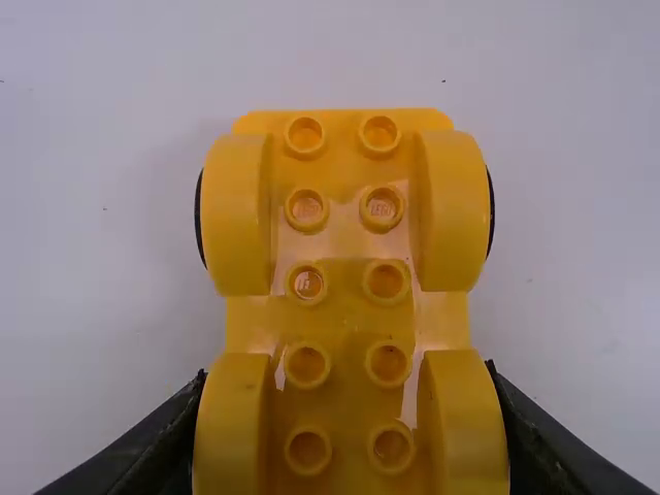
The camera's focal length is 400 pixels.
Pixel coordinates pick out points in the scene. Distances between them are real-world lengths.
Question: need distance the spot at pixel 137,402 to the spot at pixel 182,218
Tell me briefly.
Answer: Roughly 5 cm in a straight line.

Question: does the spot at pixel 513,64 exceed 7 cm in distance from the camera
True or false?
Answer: true

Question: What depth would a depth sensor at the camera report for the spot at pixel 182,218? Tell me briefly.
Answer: Estimated at 11 cm.

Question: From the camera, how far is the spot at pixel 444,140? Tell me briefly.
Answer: That's 8 cm.

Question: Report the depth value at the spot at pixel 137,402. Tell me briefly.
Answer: It's 11 cm away.

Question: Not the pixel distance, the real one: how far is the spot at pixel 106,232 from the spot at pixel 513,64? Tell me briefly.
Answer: My estimate is 12 cm.

